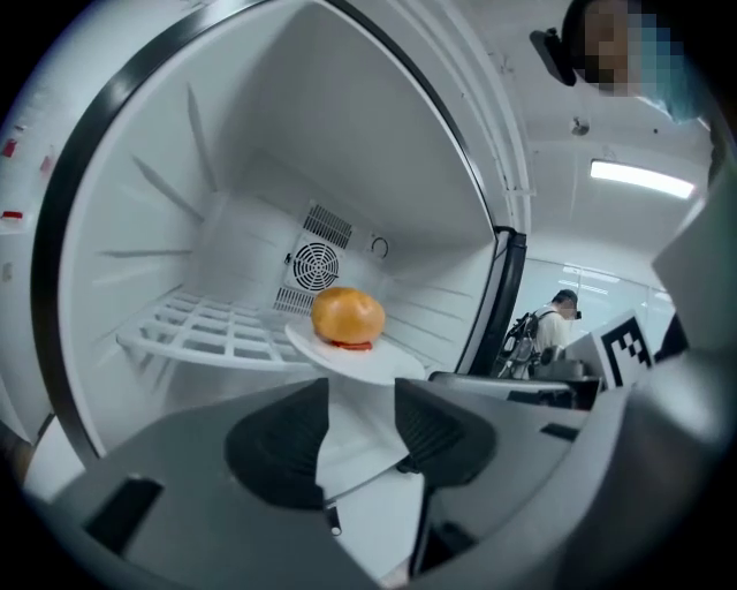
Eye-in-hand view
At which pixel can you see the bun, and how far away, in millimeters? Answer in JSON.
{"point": [347, 316], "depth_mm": 154}
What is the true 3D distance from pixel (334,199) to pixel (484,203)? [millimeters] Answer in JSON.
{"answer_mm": 231}
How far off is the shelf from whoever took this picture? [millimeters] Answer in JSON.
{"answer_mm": 98}
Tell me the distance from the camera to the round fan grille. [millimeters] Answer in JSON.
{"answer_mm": 276}
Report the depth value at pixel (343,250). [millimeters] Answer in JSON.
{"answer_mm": 310}
